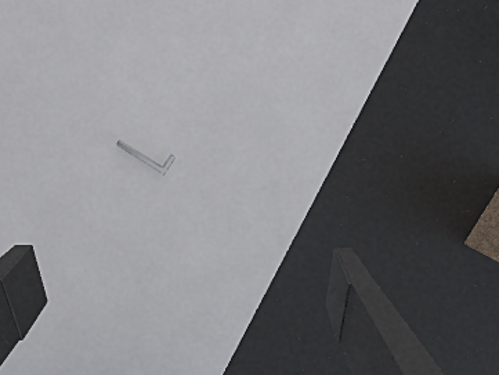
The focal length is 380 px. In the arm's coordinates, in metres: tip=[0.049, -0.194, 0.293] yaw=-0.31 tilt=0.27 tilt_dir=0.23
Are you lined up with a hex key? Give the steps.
Hex key: at (145, 158)
Where the gripper would land: (155, 137)
Offset right in the picture ≈ -0.010 m
Offset up in the picture ≈ -0.018 m
Picture right, in the arm's axes = (cos(yaw), sin(yaw)) = (cos(-0.31), sin(-0.31)) = (0.952, -0.305)
Picture up, in the arm's axes = (-sin(yaw), cos(yaw)) = (0.305, 0.952)
Move = offset right * picture right + offset up * picture up = -0.010 * (0.952, -0.305) + (-0.018) * (0.305, 0.952) = (-0.015, -0.014) m
Target = tip + move = (0.049, -0.194) + (-0.015, -0.014) = (0.034, -0.208) m
Length of the move = sqrt((-0.015)^2 + (-0.014)^2) = 0.021 m
Lined up (within 0.02 m)? 0.021 >= 0.02, so no
